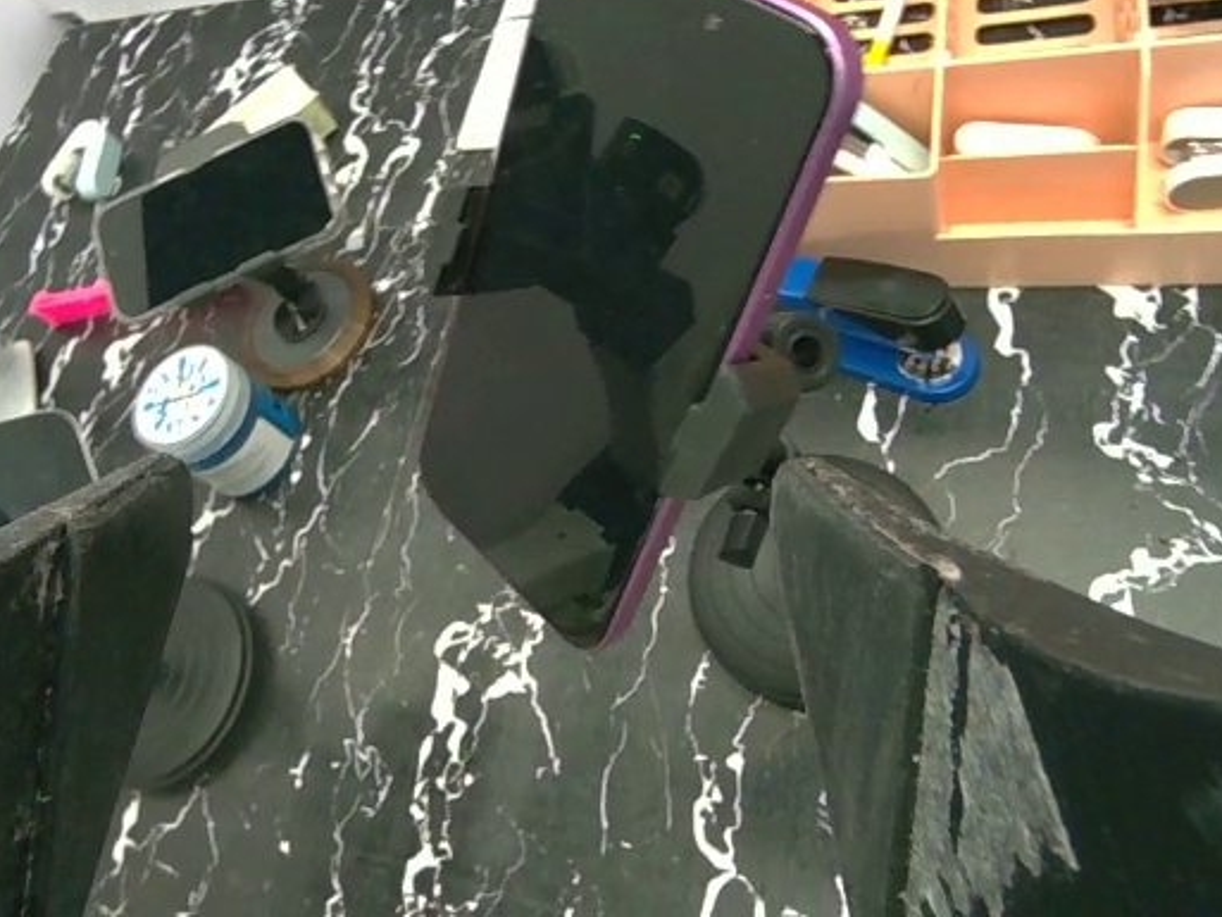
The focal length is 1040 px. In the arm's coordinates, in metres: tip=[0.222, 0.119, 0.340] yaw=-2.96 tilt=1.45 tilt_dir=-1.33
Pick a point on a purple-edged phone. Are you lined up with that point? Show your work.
Purple-edged phone: at (639, 251)
Going straight down, the gripper lands at: (835, 812)
Offset right in the image ≈ 0.020 m (measured in the arm's xy plane; from this camera angle, the point appears left of the landing spot)
Offset up in the image ≈ 0.054 m
Image right, in the arm's axes = (cos(yaw), sin(yaw)) = (cos(-2.96), sin(-2.96)) = (-0.984, -0.181)
Image up, in the arm's axes = (-sin(yaw), cos(yaw)) = (0.181, -0.984)
Move = offset right * image right + offset up * image up = 0.020 * (-0.984, -0.181) + 0.054 * (0.181, -0.984) = (-0.010, -0.057) m
New position = tip + move = (0.222, 0.119) + (-0.010, -0.057) = (0.212, 0.062) m
Length of the move = sqrt((-0.010)^2 + (-0.057)^2) = 0.058 m
Lined up (within 0.02 m)? 0.058 >= 0.02, so no
